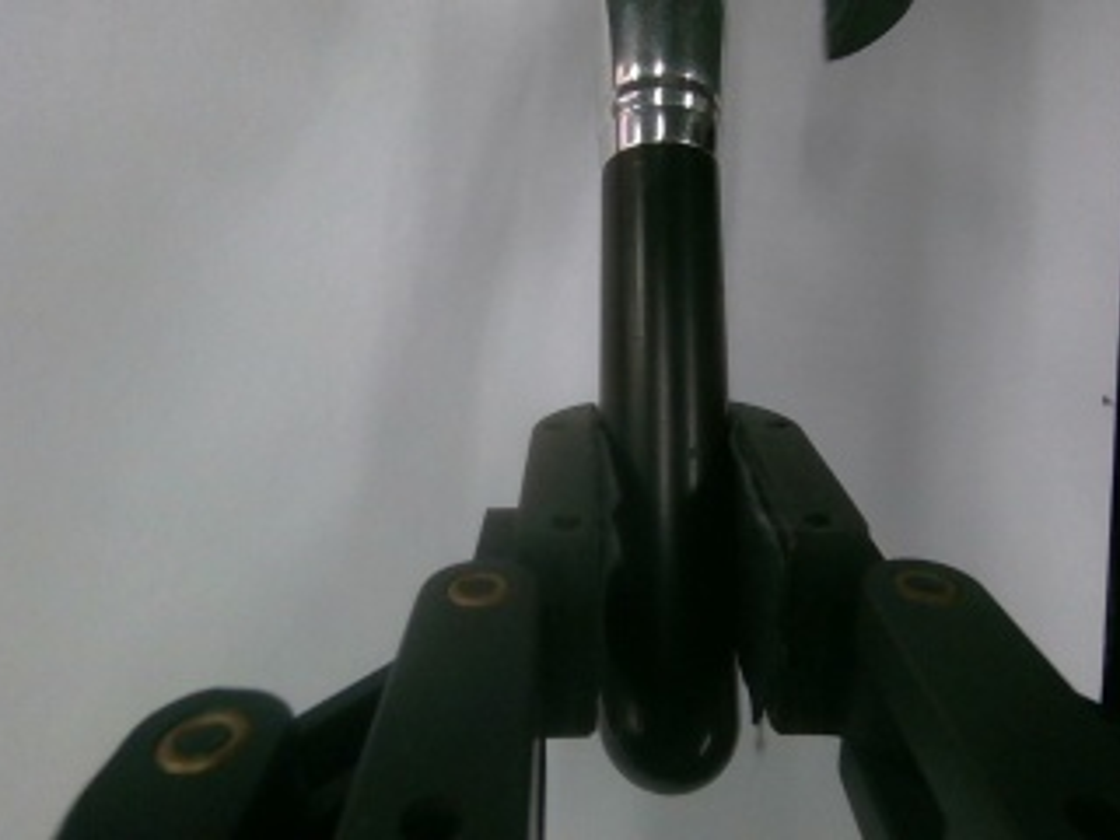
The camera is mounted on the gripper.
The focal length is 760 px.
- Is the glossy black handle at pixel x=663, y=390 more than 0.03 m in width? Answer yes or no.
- no
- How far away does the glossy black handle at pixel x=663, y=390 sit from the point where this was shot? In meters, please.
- 0.091 m
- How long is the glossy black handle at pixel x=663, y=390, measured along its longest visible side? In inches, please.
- 2.9 in
